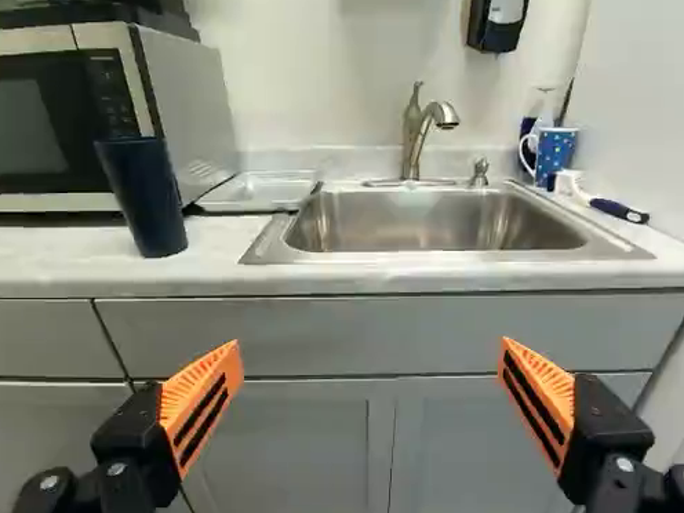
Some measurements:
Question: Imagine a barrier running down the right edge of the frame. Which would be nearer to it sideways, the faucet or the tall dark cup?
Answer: The faucet

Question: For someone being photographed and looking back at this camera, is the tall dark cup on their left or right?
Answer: Right

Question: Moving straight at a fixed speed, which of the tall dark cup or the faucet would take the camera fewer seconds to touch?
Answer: The tall dark cup

